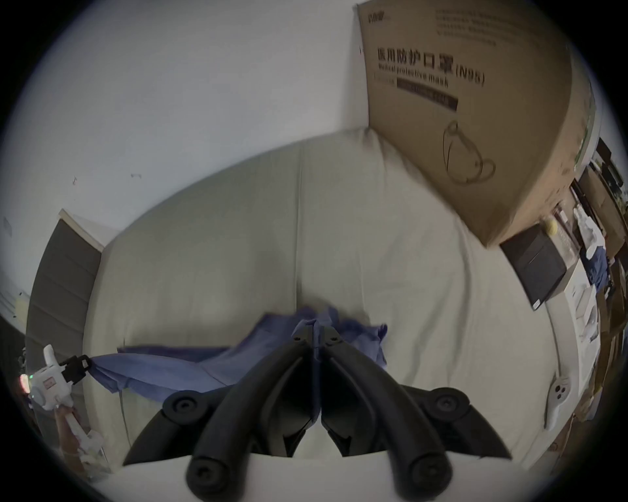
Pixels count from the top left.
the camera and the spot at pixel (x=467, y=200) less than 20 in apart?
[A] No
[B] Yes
B
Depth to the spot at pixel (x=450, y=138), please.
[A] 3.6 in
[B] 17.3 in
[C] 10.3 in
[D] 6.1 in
C
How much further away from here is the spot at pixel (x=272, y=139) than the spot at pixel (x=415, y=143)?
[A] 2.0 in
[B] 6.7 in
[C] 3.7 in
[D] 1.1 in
B
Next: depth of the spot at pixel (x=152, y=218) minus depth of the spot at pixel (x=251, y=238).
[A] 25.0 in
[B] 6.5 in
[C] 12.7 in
B
